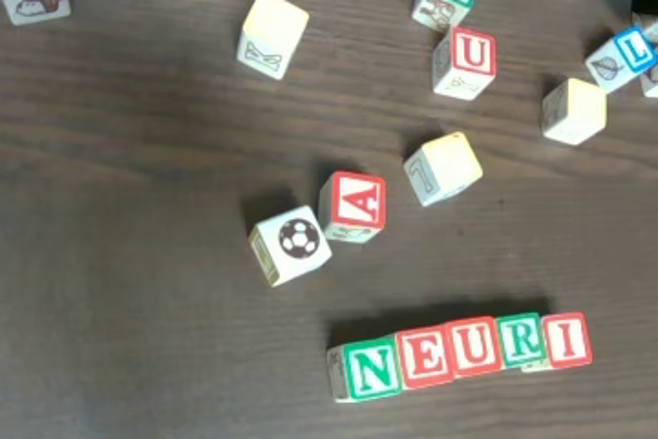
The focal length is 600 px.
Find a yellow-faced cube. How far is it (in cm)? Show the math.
Location: (574, 101)
Opposite edges: (573, 79), (573, 145)
Size in the image = 145 - 79 = 66 px
Actual size ~ 4.3 cm
Distance from the camera = focal length * actual size / size in the image = 600 * 4.3 / 66 = 39.1 cm
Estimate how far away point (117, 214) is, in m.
0.306
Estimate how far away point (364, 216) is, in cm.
31.8
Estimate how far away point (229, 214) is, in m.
0.325
